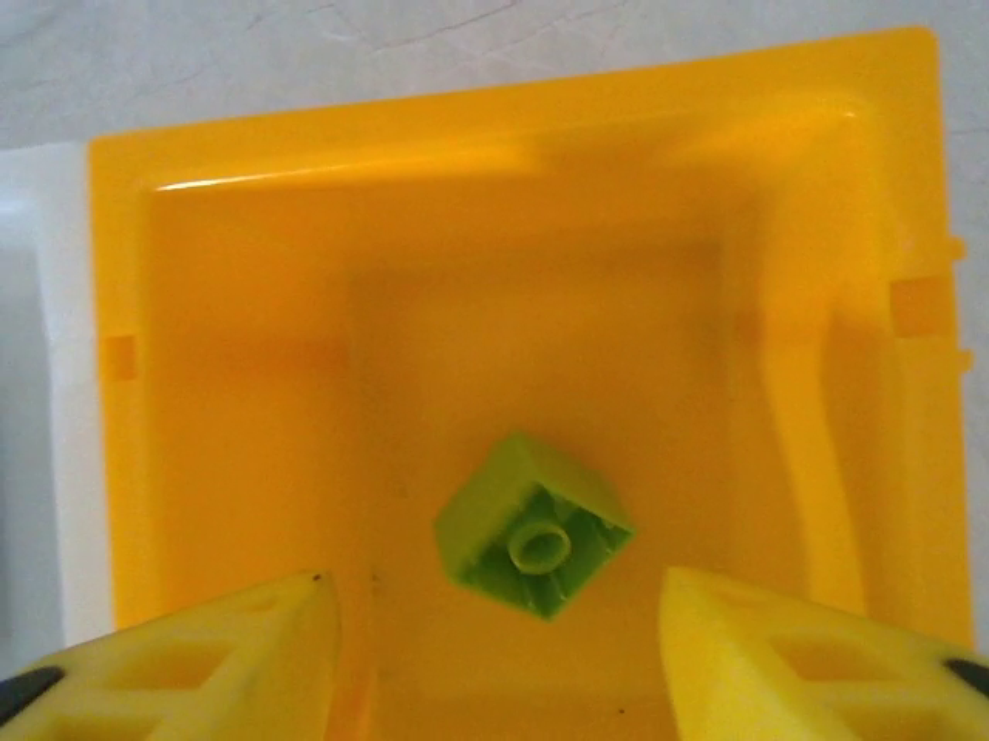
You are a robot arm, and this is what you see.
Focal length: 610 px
Prompt: Considering only the vertical axis of the image, is the orange-yellow bin at (510, 139) down or up from the lime green brick at (533, 525)?
Response: Up

Prompt: If the gripper picked up the lime green brick at (533, 525), would it bring it closer to the camera or farther from the camera to place it at the orange-yellow bin at (510, 139)?
Response: Closer

